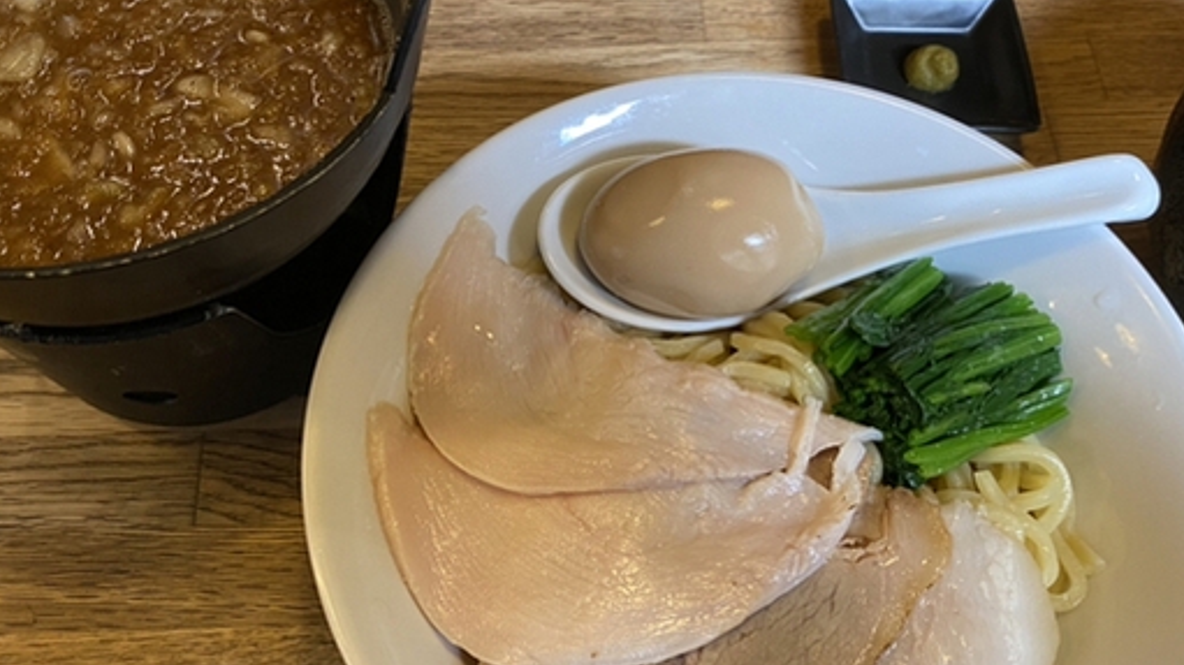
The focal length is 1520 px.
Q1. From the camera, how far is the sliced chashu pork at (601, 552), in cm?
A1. roughly 37 cm

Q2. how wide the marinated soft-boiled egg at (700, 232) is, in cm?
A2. roughly 4 cm

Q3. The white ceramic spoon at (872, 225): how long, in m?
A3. roughly 0.16 m

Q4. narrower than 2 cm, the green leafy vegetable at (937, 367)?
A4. no

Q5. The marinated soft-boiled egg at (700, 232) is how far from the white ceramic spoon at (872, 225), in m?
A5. roughly 0.05 m

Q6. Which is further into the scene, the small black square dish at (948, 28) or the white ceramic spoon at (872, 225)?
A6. the small black square dish

